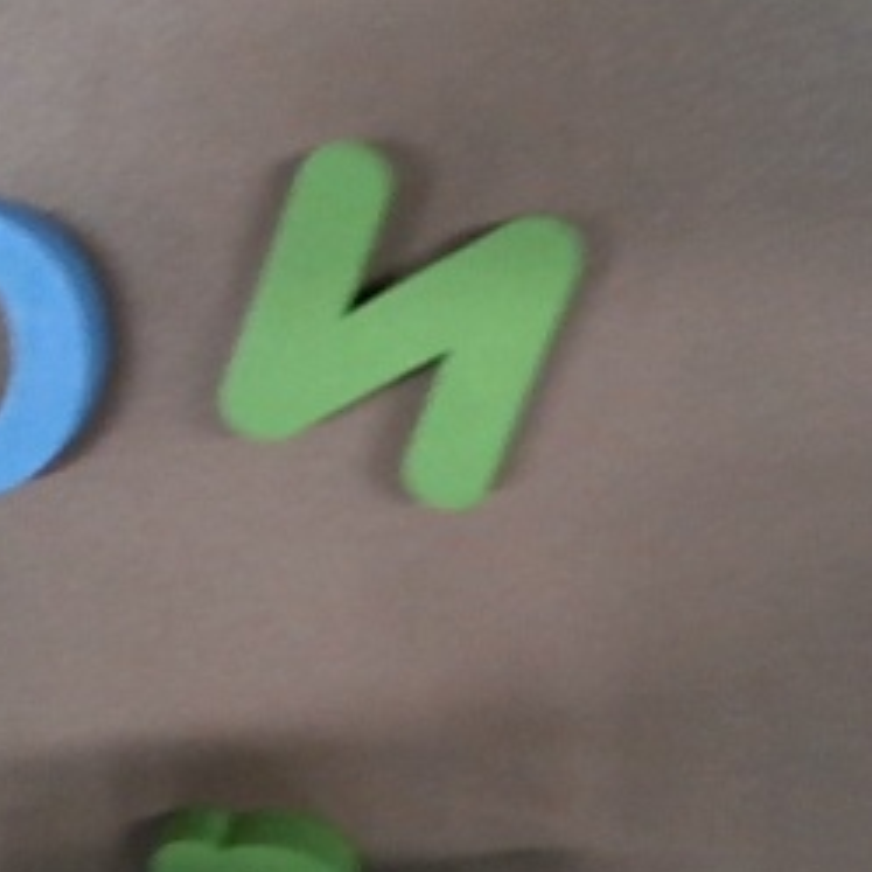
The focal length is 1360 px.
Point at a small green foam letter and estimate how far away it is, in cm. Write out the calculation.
Pixel: (478, 313)
Endpoints: (265, 275), (534, 378)
Span in pixels = √((534 - 265)² + (378 - 275)²) = 288 px
True span ≈ 2.9 cm
Depth = focal length · true span / span in pixels = 1360 · 2.9 / 288 = 13.7 cm
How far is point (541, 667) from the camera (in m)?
0.153
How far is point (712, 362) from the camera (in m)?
0.144
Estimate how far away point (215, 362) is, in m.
0.147
